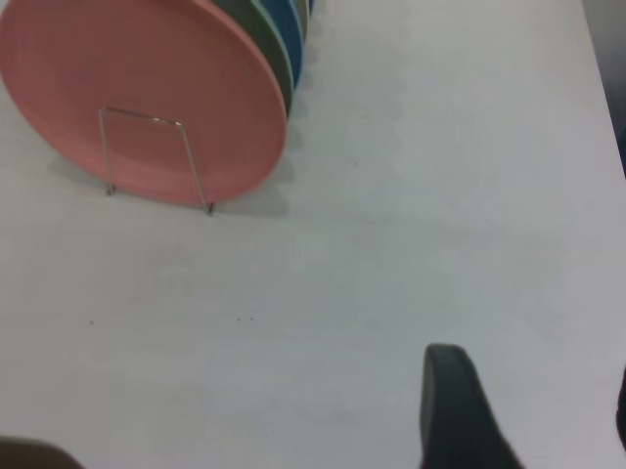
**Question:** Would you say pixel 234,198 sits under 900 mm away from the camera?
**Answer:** Yes

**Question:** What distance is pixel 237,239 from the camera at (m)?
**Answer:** Roughly 0.486 m.

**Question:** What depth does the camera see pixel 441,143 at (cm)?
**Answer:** Close to 55.7 cm.

